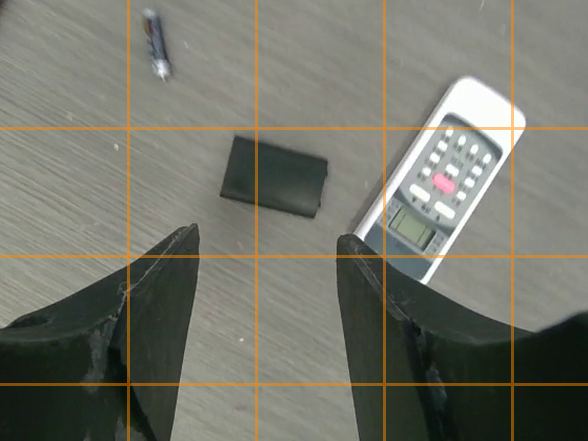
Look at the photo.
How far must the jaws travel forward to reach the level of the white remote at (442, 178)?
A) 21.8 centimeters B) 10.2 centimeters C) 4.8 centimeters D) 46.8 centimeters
B) 10.2 centimeters

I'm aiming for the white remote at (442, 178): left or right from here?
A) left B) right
B) right

